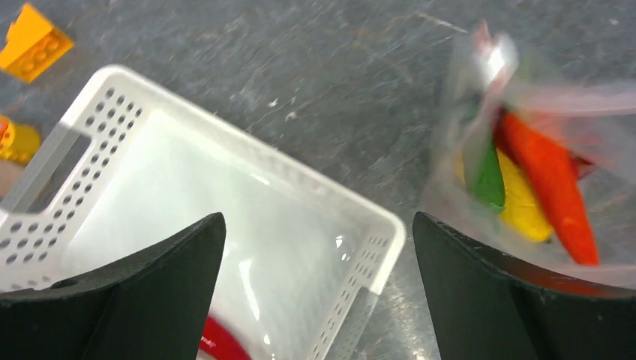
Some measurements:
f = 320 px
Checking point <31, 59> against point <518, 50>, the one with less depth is point <31, 59>.
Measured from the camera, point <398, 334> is 34 centimeters away.
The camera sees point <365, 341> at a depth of 34 centimeters.
